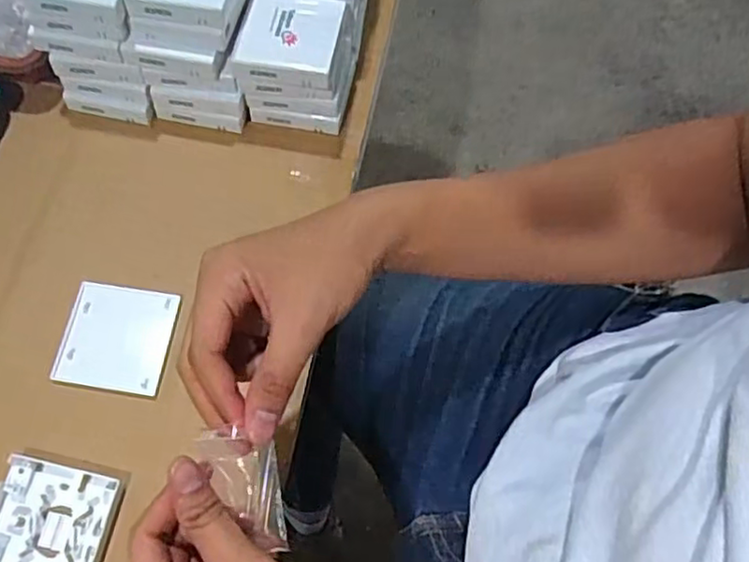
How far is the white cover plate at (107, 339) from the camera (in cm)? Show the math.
Opposite edges: (64, 329), (169, 347)
Real size ≈ 8.6 cm
Size in the image = √((169 - 64)² + (347 - 329)²) = 107 px
Focal length ≈ 660 px
Distance = focal length · real size / size in the image = 660 · 8.6 / 107 = 53.0 cm
